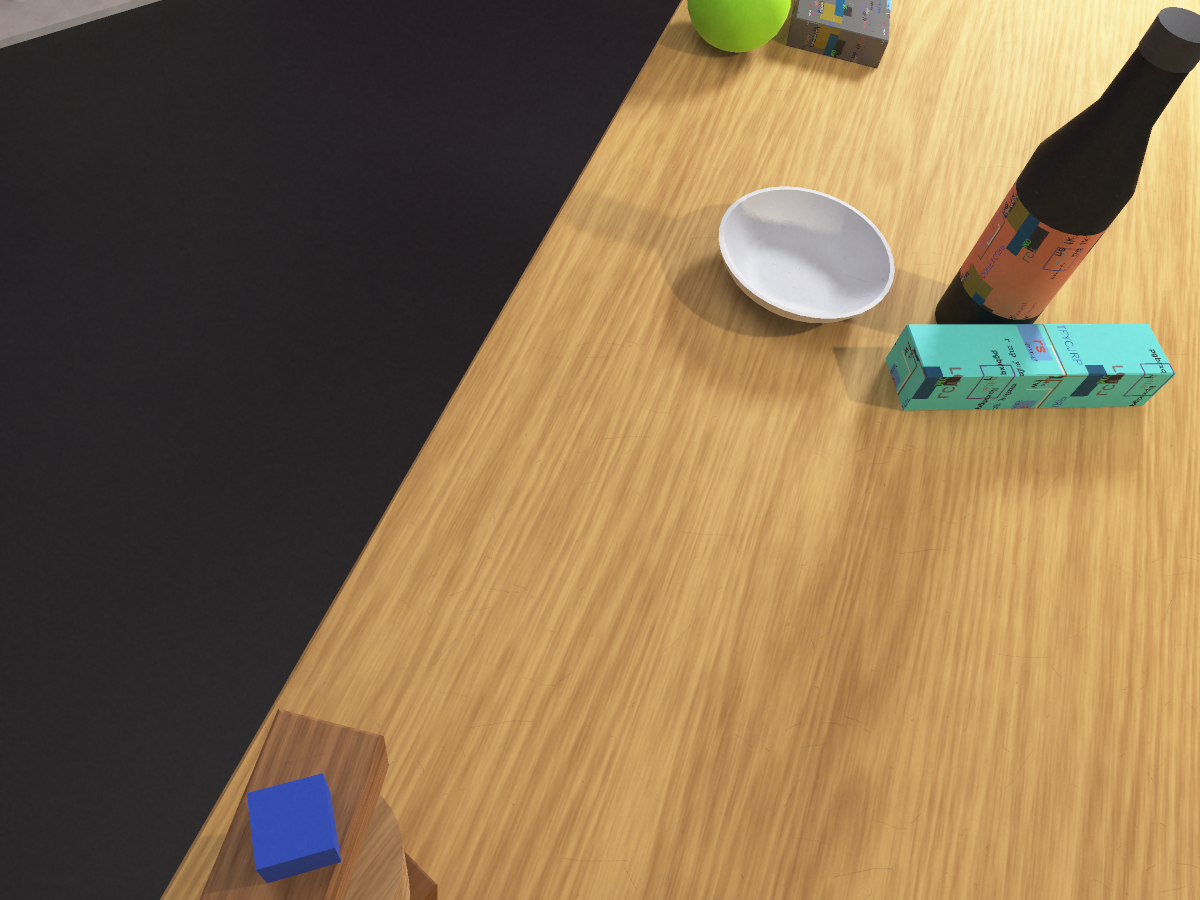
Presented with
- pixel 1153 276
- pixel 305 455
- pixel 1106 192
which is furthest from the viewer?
pixel 305 455

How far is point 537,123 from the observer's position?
214.9cm

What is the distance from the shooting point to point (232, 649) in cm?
142.0

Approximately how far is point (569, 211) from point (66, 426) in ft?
4.08

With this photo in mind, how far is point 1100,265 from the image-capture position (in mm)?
729

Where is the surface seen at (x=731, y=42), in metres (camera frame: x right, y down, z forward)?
(0.106, -0.328, 0.780)

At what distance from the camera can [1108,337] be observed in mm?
635

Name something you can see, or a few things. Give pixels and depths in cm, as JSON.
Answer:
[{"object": "bowl", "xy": [805, 254], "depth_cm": 68.6}, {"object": "bottle", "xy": [1072, 186], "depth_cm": 54.4}]

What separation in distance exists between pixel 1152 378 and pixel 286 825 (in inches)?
23.30

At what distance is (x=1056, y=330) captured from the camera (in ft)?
2.07

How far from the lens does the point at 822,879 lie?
461mm

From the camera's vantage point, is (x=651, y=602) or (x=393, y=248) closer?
(x=651, y=602)

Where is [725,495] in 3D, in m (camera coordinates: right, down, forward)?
(0.074, 0.027, 0.571)

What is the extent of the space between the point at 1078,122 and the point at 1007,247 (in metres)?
0.08

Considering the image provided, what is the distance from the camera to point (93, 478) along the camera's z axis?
60.56 inches

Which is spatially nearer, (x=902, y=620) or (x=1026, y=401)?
(x=902, y=620)

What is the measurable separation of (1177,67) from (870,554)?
0.973 ft

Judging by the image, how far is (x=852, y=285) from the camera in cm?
67.0
